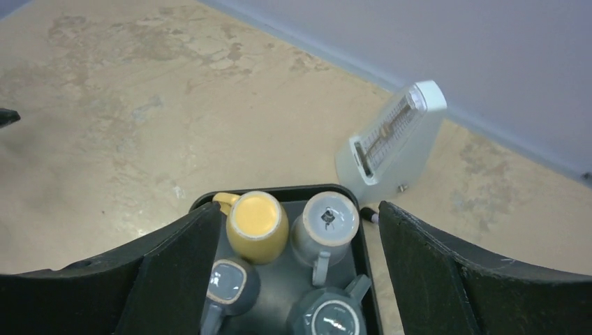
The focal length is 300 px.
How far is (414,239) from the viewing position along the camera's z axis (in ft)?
0.339

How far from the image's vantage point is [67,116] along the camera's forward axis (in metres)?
0.485

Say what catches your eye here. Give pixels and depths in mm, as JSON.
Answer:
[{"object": "yellow mug", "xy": [257, 225], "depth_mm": 333}, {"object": "black tray", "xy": [297, 190], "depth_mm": 447}]

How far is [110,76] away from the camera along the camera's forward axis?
527 mm

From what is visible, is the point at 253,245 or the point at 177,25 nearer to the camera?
the point at 253,245

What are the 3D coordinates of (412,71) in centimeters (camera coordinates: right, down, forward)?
(20.2, -18.2, 54.7)

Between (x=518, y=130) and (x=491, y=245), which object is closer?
(x=491, y=245)

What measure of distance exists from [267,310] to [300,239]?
10.3 cm

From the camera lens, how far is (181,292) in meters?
0.098

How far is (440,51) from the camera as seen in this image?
0.493m

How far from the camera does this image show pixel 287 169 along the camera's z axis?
481mm

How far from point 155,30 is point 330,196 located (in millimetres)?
491

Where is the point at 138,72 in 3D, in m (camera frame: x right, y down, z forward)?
(-0.291, -0.178, 0.536)

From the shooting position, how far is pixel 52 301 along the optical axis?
49 mm

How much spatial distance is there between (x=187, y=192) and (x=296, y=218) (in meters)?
0.169

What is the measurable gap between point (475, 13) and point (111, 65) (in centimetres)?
59.8

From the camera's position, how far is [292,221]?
1.448 ft

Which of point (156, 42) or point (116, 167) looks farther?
point (156, 42)
